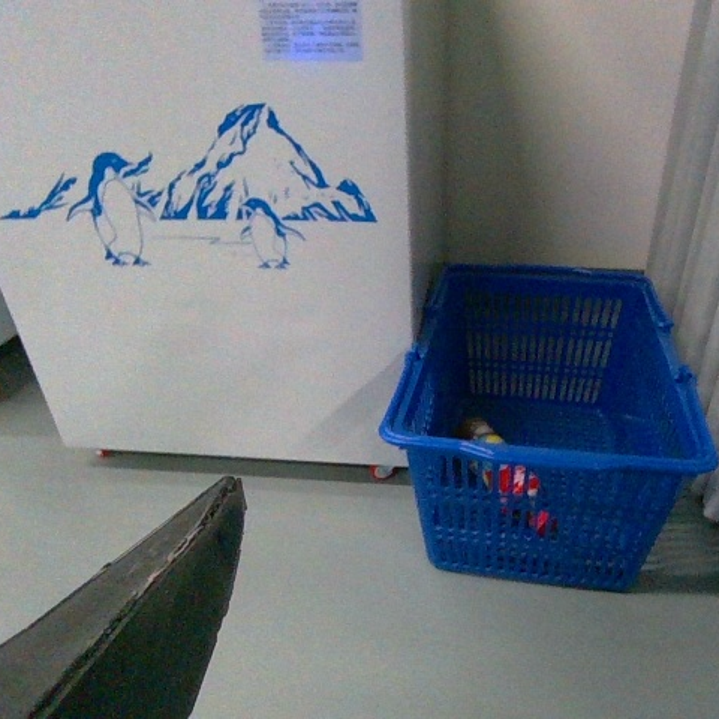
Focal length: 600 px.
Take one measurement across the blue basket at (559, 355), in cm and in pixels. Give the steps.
Actual size ≈ 33.7 cm
Edge pixels: (386, 418), (709, 435)
Size in the image = √((709 − 386)² + (435 − 418)²) = 323 px
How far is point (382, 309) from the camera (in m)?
0.747
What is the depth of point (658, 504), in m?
0.636
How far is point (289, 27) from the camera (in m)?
0.581
